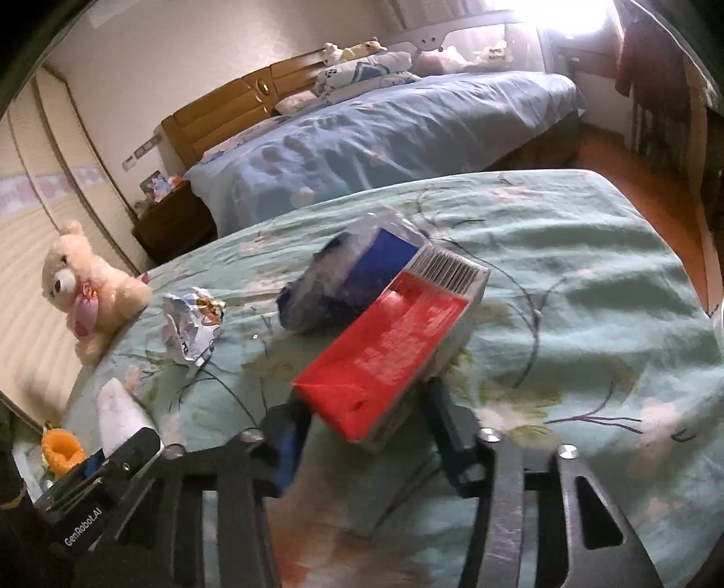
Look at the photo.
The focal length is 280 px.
**Camera-to-carton near (384, 347) range?
A: 92 millimeters
B: 188 millimeters**
A

**Can you tell me whether the spot at (255, 247) or the spot at (372, 118) is closer to the camera?
A: the spot at (255, 247)
B: the spot at (372, 118)**
A

**Would the spot at (188, 433) be more than 340 millimeters from the camera in this shot?
A: No
B: Yes**
A

**What is the true 3D distance from the carton near (384, 347) to the spot at (372, 118)?
A: 752 millimeters
B: 494 millimeters**
B

**Camera-to-spot at (478, 331) range?
A: 451 millimeters
B: 249 millimeters
C: 817 millimeters
D: 137 millimeters**
D

**In terms of distance from the camera, does the spot at (271, 239) exceed the spot at (256, 220)?
A: No
B: Yes**
A

